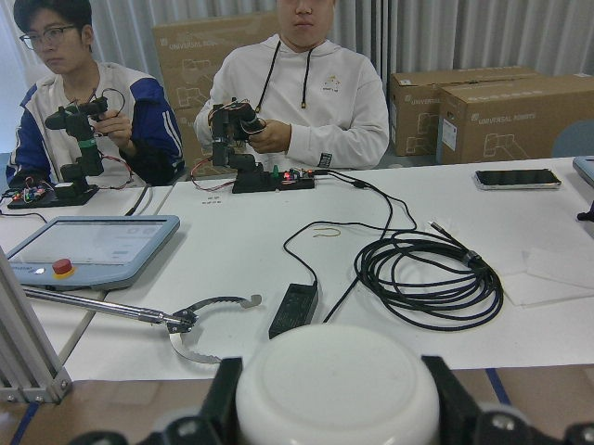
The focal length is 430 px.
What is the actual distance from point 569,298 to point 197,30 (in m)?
2.489

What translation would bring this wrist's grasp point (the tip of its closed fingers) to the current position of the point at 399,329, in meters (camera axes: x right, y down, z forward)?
(0.132, 0.095, 0.456)

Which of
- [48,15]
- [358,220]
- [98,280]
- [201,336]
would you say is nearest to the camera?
[201,336]

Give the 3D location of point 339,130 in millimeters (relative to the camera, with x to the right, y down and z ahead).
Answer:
(117, -268, 1251)

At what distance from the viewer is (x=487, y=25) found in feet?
9.839

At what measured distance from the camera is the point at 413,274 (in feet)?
2.340

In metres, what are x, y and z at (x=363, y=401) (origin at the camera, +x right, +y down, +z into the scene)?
(0.017, 0.046, 0.112)

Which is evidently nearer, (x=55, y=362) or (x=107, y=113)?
(x=55, y=362)

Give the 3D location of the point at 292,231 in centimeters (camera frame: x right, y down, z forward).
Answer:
(-1.2, 1.8, 86.6)

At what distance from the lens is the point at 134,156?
125.4 centimetres

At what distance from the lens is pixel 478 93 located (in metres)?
2.528

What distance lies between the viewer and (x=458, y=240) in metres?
0.791

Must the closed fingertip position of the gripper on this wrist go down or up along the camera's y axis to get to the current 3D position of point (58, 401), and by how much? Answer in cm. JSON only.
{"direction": "down", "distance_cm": 13.2}

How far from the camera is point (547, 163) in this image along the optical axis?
3.406ft

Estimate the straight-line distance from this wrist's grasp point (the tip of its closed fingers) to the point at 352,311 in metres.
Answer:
0.506

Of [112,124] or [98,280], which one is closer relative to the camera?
[98,280]

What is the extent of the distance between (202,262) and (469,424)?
719mm

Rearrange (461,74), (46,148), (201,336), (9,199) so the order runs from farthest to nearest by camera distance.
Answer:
(461,74) → (46,148) → (9,199) → (201,336)

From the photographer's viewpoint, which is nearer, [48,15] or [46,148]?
[48,15]

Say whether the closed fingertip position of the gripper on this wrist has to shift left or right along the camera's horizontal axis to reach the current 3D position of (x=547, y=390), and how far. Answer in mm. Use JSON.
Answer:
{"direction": "right", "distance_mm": 233}

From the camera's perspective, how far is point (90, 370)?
595 millimetres

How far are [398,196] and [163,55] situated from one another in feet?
7.100

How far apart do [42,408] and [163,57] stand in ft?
8.295

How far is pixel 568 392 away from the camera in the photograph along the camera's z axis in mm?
420

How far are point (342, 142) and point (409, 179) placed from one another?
0.940ft

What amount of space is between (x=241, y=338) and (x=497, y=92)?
7.955 feet

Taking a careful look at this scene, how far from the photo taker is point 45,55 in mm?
1242
